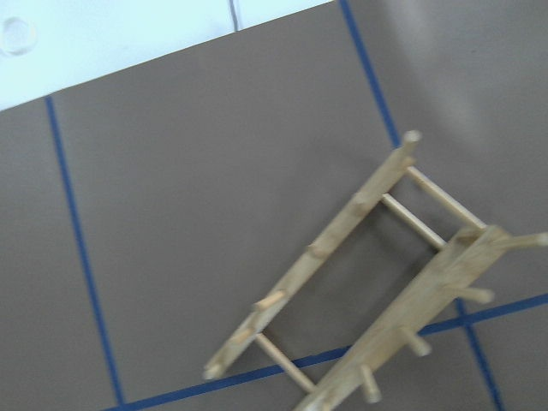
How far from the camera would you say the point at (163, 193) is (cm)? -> That's 50.0 centimeters.
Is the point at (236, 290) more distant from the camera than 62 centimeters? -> No.
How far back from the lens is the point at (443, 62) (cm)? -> Depth: 47.0 centimeters.
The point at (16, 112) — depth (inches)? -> Approximately 21.4 inches.
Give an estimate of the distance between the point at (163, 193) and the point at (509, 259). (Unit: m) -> 0.411 meters
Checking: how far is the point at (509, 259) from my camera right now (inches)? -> Somewhere near 17.2 inches.
